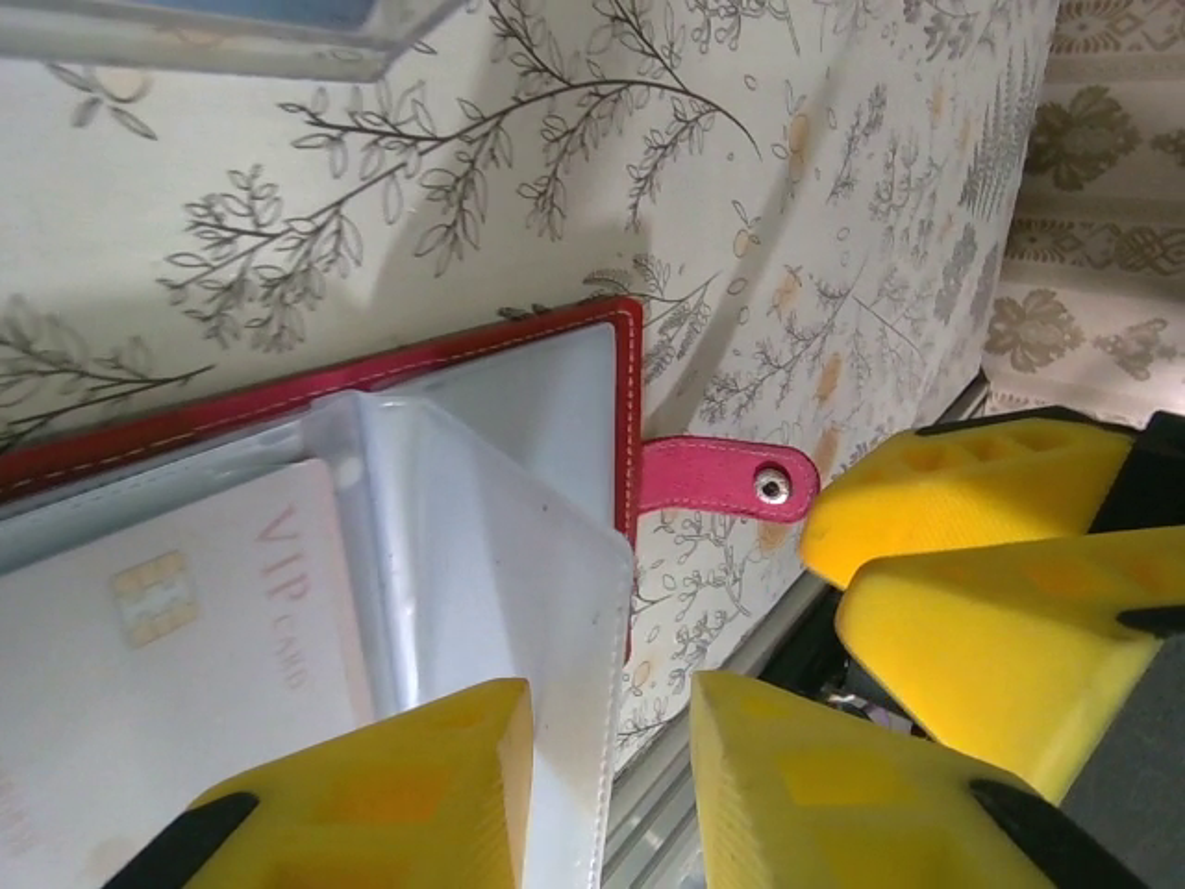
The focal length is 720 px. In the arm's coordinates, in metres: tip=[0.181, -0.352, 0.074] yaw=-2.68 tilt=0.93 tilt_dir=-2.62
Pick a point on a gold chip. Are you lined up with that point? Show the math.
Gold chip: at (152, 593)
Where the gripper would land if it went straight down: (361, 576)
Error right in the image: about -0.030 m
Error up in the image: about 0.012 m (measured in the arm's xy plane; from this camera angle, the point appears below the landing spot)
Image right, in the arm's axes = (cos(yaw), sin(yaw)) = (cos(-2.68), sin(-2.68)) = (-0.895, -0.445)
Image up, in the arm's axes = (-sin(yaw), cos(yaw)) = (0.445, -0.895)
Move = error right * image right + error up * image up = -0.030 * (-0.895, -0.445) + 0.012 * (0.445, -0.895) = (0.032, 0.003) m
New position = tip + move = (0.181, -0.352) + (0.032, 0.003) = (0.213, -0.349) m
Length of the move = sqrt(0.032^2 + 0.003^2) = 0.032 m
Lined up (within 0.02 m)? 0.032 >= 0.02, so no
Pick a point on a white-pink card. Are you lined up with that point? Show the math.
White-pink card: at (204, 649)
Where the gripper would land if it went straight down: (361, 576)
Error right in the image: about -0.025 m
Error up in the image: about 0.000 m
Image right, in the arm's axes = (cos(yaw), sin(yaw)) = (cos(-2.68), sin(-2.68)) = (-0.895, -0.445)
Image up, in the arm's axes = (-sin(yaw), cos(yaw)) = (0.445, -0.895)
Move = error right * image right + error up * image up = -0.025 * (-0.895, -0.445) + 0.000 * (0.445, -0.895) = (0.022, 0.011) m
New position = tip + move = (0.181, -0.352) + (0.022, 0.011) = (0.203, -0.341) m
Length of the move = sqrt(0.022^2 + 0.011^2) = 0.025 m
Lined up (within 0.02 m)? 0.025 >= 0.02, so no
